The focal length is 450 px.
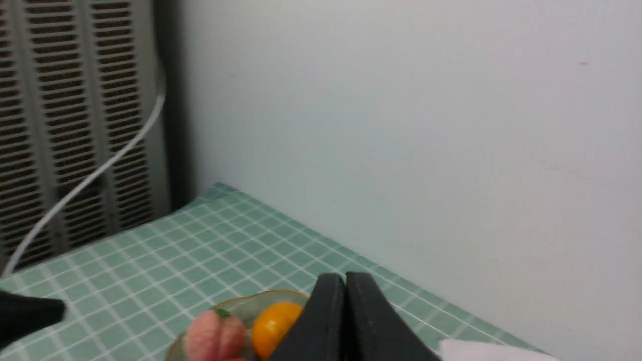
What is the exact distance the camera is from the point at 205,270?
0.727 meters

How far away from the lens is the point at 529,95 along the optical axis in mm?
530

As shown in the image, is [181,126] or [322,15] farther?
[181,126]

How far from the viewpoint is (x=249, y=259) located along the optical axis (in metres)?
0.763

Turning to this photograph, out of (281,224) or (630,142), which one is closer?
(630,142)

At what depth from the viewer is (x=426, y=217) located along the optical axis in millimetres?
677

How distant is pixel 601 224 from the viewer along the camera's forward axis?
523 millimetres

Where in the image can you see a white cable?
(94, 176)

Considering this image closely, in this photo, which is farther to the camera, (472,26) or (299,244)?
(299,244)

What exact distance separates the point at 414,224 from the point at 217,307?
1.022 feet

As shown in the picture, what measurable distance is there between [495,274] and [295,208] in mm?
384

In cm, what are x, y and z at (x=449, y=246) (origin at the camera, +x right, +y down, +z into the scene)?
(18.8, 9.0, 66.7)

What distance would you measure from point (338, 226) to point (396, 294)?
157 millimetres

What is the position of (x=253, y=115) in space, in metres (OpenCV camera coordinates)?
(-0.129, -0.132, 0.864)

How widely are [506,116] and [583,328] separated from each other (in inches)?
11.15

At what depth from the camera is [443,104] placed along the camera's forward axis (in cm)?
60.1

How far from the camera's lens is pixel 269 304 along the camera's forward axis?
62.1 cm

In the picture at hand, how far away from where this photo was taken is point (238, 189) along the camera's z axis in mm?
976
